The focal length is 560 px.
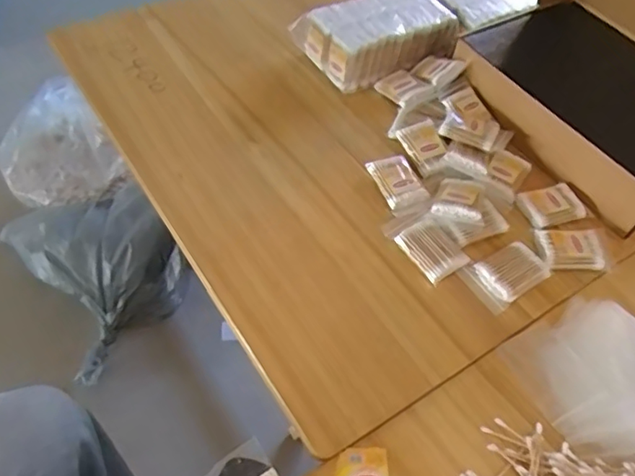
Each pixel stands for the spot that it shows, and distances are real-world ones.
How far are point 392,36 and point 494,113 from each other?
18.1 cm

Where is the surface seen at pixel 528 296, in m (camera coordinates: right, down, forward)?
(0.239, 0.066, 0.632)

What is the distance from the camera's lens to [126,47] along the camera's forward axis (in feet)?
2.756

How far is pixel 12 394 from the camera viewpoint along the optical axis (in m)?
0.539

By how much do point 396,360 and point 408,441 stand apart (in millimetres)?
80

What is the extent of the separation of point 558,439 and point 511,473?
6.0 centimetres

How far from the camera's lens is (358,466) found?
0.518 meters

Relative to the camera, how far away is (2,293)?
1224mm

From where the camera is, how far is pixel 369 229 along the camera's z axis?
2.220 ft

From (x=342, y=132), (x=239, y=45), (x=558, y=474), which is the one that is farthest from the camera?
(x=239, y=45)

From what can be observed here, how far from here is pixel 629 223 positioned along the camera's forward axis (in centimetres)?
67.5

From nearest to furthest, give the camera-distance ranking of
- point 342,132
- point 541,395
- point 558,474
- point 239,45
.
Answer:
point 558,474, point 541,395, point 342,132, point 239,45

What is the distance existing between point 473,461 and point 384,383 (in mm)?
108

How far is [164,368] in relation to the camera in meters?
1.070

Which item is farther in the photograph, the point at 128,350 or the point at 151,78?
the point at 128,350

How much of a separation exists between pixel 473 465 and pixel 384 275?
8.57 inches

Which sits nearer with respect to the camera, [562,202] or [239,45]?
[562,202]

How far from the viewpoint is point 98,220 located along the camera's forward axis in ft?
3.697

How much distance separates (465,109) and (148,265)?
2.189 feet

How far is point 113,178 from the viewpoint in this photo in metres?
1.205

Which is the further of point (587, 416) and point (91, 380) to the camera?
point (91, 380)

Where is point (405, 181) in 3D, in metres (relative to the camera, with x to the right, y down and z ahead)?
(0.112, -0.072, 0.707)

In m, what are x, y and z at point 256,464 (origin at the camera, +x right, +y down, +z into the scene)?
(-0.056, 0.206, 0.510)
